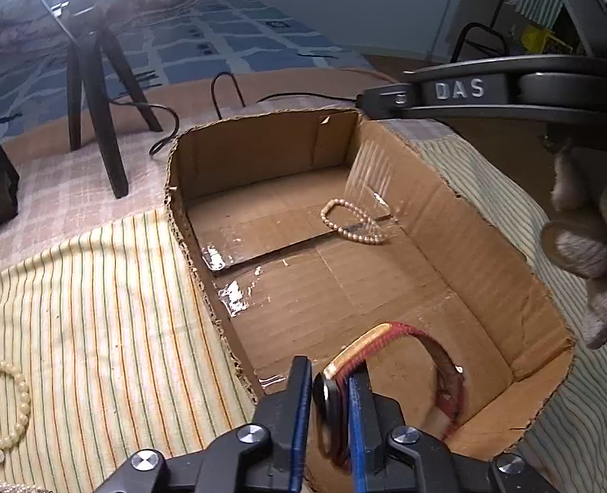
**How far does the camera sit from pixel x=336, y=410, in millimetres?**
98 mm

**Ranking pixel x=431, y=484 and pixel x=538, y=391 by distance from the camera, which comes out farther?**
pixel x=538, y=391

**What distance separates pixel x=475, y=420 from the camera, in millimetres?**
167 mm

